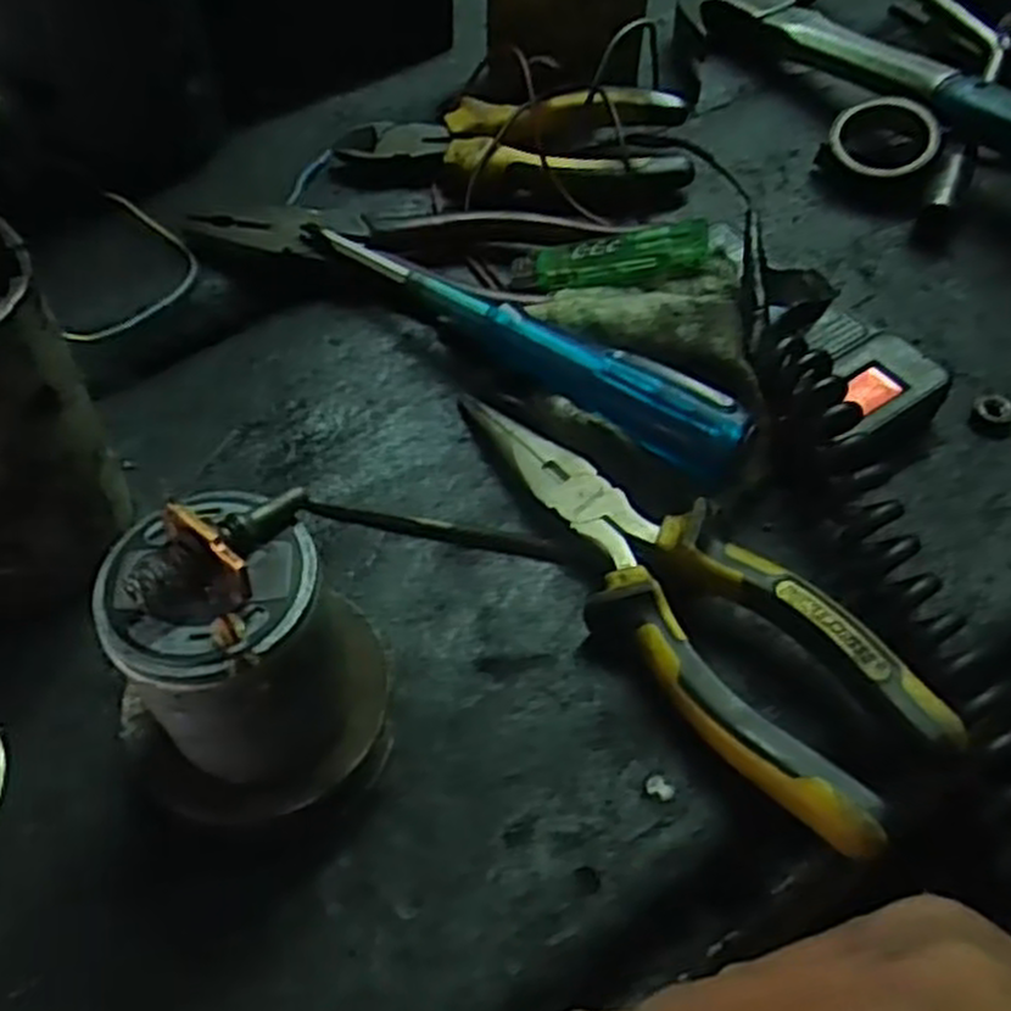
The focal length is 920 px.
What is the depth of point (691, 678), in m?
0.265
